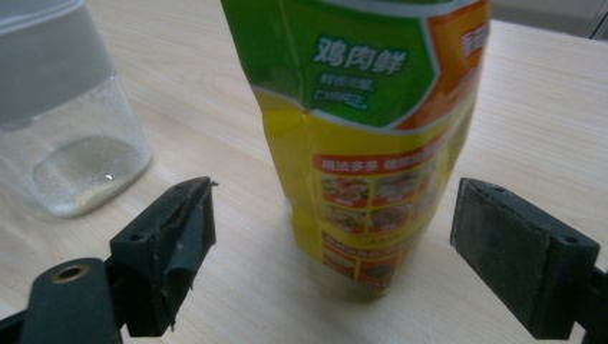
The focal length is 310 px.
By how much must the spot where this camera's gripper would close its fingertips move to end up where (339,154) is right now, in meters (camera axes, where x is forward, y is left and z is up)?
(-0.026, -0.001, 0.011)

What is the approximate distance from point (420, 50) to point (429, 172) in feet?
0.142

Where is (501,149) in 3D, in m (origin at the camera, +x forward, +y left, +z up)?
(0.212, -0.135, 0.015)

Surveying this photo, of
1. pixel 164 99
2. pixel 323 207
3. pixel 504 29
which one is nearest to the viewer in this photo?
pixel 323 207

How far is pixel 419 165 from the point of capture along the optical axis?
0.092m

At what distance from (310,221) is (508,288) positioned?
0.226 ft

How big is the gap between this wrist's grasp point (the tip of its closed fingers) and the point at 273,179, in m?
0.093

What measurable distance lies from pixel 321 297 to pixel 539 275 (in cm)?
9.7

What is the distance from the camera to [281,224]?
6.96 inches

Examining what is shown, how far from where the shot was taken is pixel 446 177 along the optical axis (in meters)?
0.125

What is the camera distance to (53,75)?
139 millimetres

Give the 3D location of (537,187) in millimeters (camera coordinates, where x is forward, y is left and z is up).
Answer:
(188, -142, -9)

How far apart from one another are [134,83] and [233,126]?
129mm

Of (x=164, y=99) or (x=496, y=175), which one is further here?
(x=164, y=99)

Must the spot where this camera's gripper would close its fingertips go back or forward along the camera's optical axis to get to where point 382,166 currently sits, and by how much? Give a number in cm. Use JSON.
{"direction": "back", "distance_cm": 2.4}

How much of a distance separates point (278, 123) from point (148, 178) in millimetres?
150

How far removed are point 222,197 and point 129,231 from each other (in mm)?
127

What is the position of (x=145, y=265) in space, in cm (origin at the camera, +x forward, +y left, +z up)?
(6.3, 3.2, -1.9)

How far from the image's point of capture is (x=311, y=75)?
7.3 cm

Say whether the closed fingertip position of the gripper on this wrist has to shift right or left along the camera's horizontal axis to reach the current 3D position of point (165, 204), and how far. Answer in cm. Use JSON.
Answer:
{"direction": "left", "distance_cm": 4.3}

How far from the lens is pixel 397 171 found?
0.090 m

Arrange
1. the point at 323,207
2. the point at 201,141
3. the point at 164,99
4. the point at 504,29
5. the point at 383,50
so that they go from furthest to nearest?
the point at 504,29, the point at 164,99, the point at 201,141, the point at 323,207, the point at 383,50

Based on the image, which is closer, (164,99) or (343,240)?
(343,240)

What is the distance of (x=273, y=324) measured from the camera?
5.46 inches

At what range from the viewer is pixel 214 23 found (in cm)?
39.4

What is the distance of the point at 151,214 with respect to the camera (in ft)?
0.239

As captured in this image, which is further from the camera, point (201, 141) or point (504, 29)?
point (504, 29)
